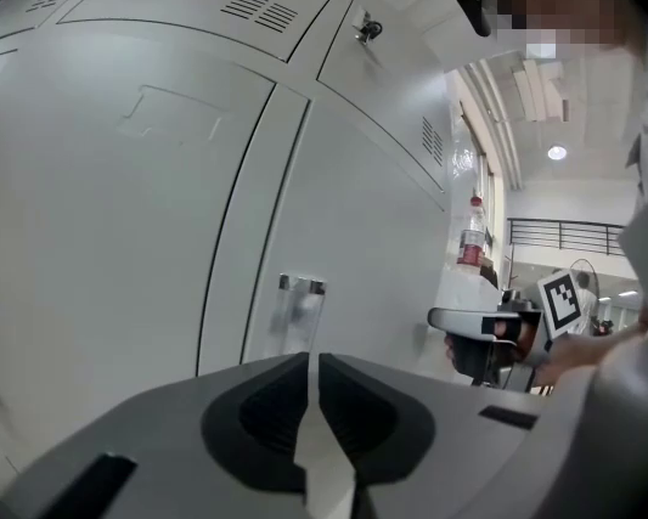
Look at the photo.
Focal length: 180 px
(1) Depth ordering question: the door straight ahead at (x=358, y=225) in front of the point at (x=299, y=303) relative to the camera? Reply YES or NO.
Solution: NO
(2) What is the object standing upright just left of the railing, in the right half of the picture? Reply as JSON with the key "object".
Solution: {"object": "plastic bottle"}
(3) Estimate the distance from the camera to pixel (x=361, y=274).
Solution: about 177 mm
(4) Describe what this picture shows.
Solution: A gripper with black jaws faces a set of pale metal cabinet doors, while a person's hand on the right holds a device with a black-and-white square marker on it.
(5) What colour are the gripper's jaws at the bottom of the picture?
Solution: Black
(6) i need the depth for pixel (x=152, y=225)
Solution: about 81 mm
